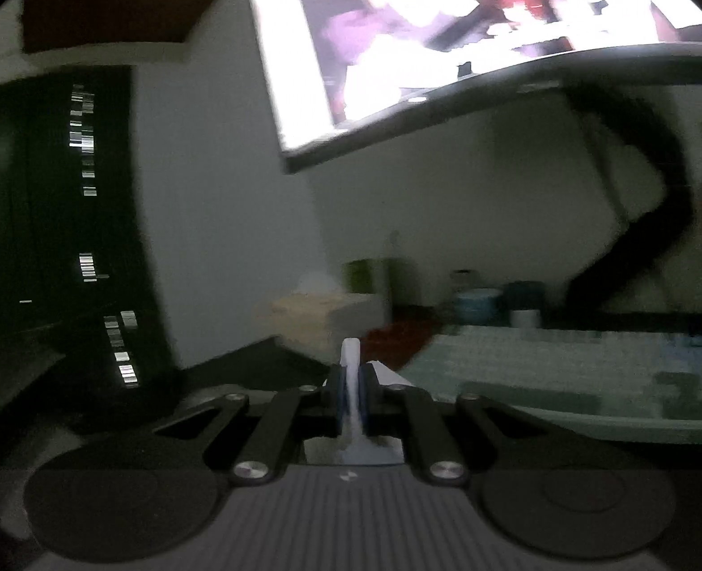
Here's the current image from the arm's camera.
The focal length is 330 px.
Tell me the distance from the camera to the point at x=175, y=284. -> 46.0 inches
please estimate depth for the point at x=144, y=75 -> 39.6 inches
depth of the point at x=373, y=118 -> 11.7 inches
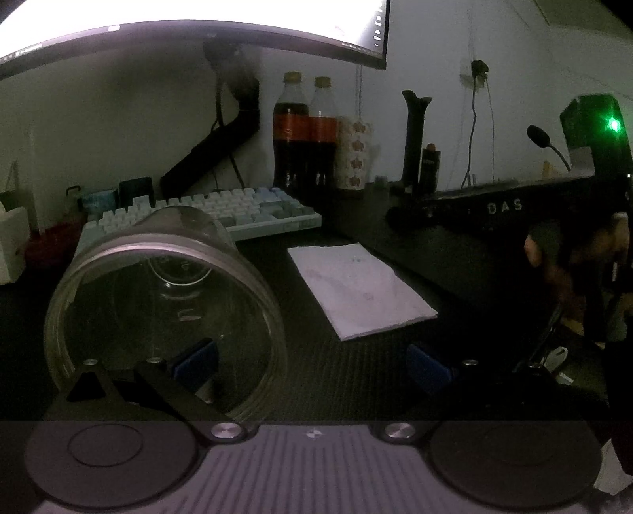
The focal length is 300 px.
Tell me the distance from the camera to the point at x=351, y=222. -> 16.5 inches
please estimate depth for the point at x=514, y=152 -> 42.5 inches
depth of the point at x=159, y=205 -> 14.6 inches
